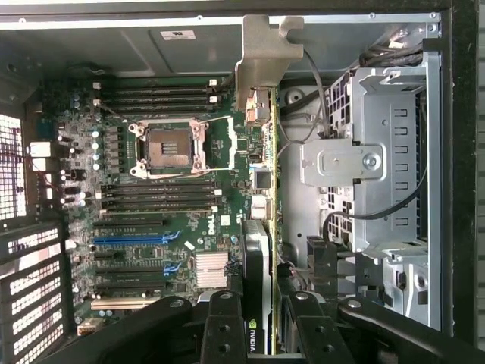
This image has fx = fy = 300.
For a narrow frame that holds only half the photo, left or right, which half should go in so the silver bracket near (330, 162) is included?
right
Would turning the camera right reduce the error in centring the silver bracket?
yes
